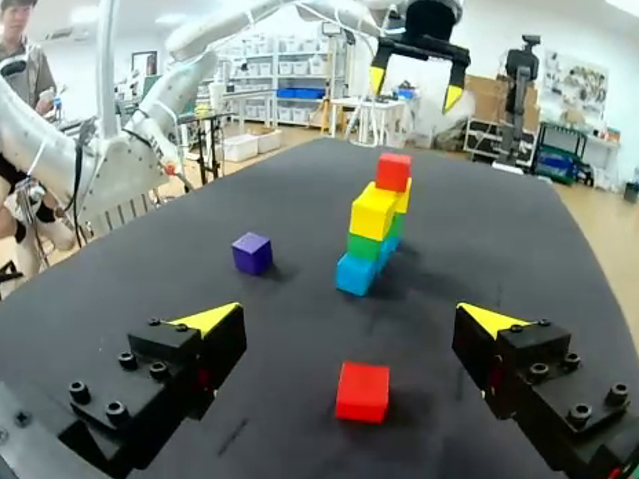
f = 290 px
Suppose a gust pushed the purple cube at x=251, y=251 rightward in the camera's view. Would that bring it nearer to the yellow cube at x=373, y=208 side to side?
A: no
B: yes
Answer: B
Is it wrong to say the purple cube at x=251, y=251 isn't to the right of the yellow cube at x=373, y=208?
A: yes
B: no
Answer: B
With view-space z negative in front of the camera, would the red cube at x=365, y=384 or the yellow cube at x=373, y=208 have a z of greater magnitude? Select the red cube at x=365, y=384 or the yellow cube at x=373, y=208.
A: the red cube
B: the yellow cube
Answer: B
